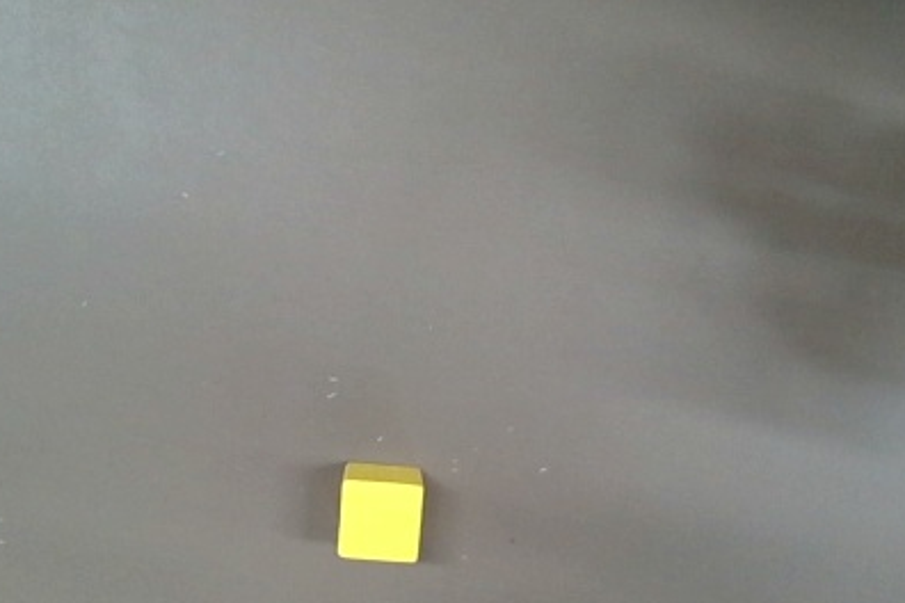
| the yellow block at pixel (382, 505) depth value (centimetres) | 54 |
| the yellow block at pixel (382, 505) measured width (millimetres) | 49 |
